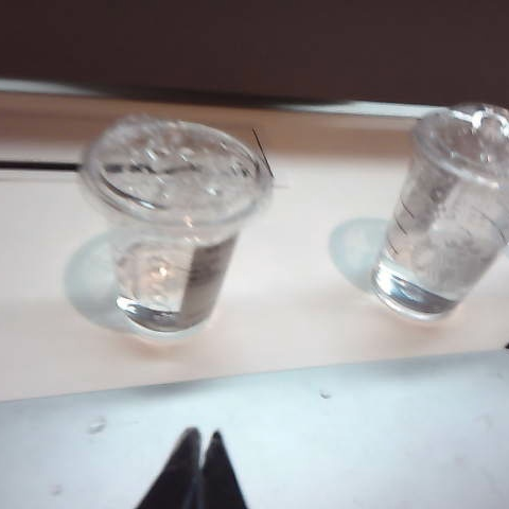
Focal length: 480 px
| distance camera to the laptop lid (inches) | 9 |
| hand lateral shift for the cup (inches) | left by 1 |
